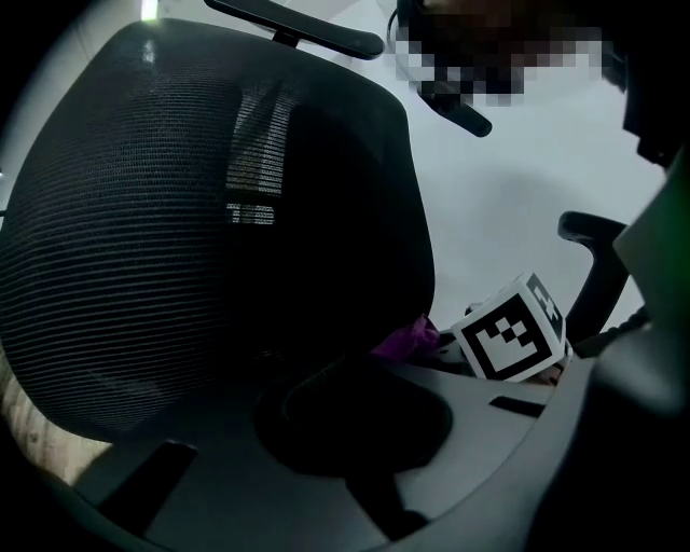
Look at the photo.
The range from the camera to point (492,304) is 86 mm.
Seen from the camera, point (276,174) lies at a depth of 127 mm.
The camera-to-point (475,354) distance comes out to 87 mm.
